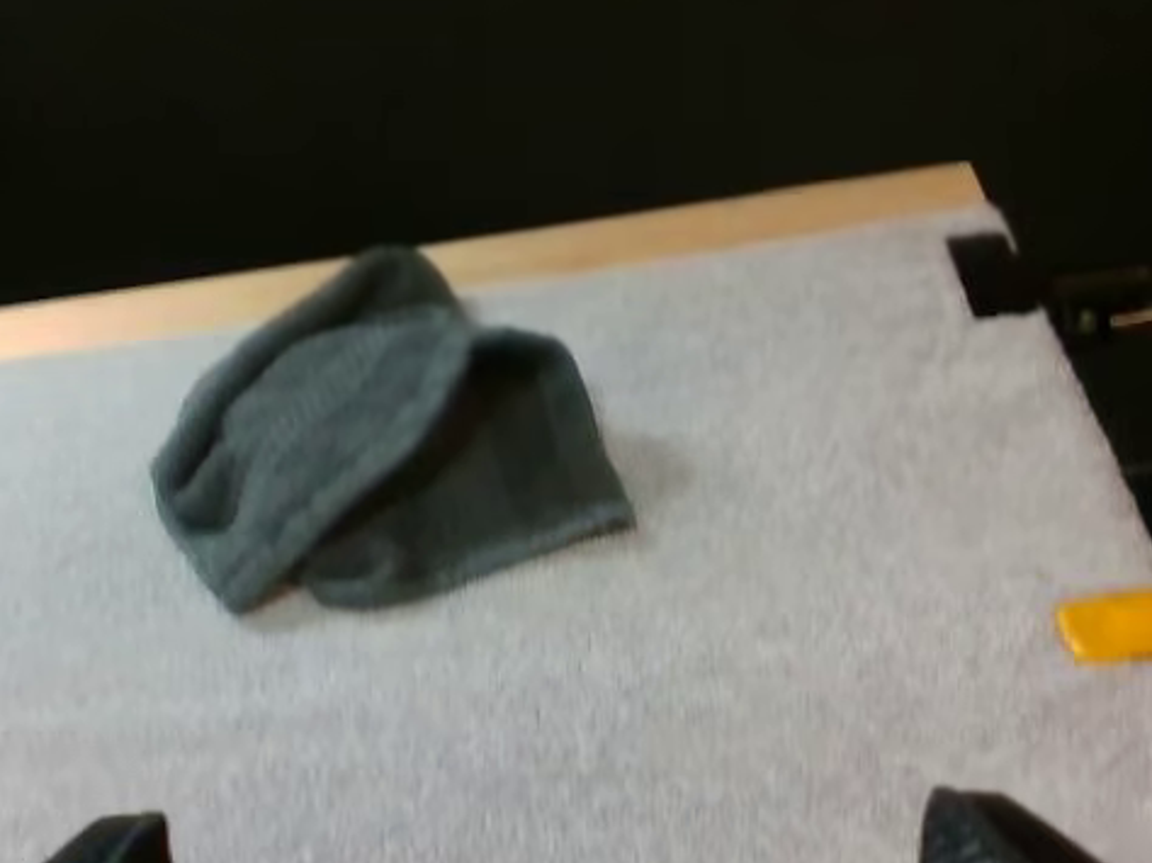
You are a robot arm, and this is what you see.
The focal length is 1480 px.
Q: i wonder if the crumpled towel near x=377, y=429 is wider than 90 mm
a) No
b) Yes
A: b
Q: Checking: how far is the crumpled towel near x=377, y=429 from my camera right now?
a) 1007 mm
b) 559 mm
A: b
